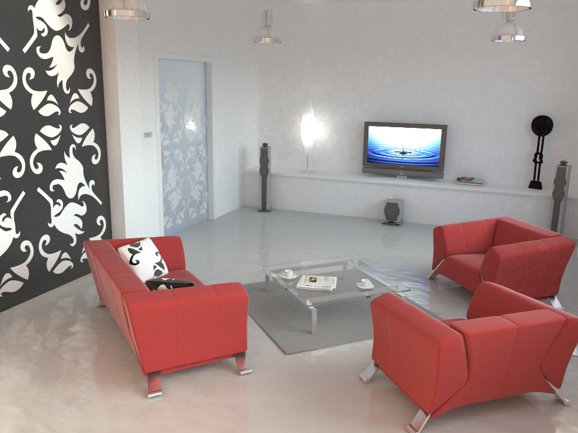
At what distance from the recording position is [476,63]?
29.6ft

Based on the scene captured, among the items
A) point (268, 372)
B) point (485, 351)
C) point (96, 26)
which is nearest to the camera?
point (485, 351)

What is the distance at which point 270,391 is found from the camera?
416cm

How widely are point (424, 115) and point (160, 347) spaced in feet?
22.1

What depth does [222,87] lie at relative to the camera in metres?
9.16

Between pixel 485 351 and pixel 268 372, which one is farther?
pixel 268 372

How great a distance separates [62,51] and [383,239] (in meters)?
4.85

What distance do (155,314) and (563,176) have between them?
6.39 metres

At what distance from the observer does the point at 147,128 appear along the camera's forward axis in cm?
739

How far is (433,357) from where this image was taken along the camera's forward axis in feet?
11.5

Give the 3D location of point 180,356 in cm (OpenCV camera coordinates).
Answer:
(-80, 103, 422)

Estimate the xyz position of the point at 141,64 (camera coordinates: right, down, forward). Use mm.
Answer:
(-1840, -1900, 7143)

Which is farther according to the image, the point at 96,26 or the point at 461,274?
the point at 96,26

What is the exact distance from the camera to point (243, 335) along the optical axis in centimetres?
445

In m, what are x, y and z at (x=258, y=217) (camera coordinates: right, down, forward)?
(-0.51, 0.02, 9.47)

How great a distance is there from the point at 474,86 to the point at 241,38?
12.8 feet

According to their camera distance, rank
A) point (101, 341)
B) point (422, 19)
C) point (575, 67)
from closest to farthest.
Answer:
point (101, 341)
point (575, 67)
point (422, 19)

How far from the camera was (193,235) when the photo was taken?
8.31 metres

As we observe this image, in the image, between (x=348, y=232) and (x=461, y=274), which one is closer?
(x=461, y=274)

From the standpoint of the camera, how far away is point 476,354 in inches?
140

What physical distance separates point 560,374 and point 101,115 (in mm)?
5298

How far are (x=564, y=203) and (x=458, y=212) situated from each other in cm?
153

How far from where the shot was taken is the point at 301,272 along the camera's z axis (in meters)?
5.87
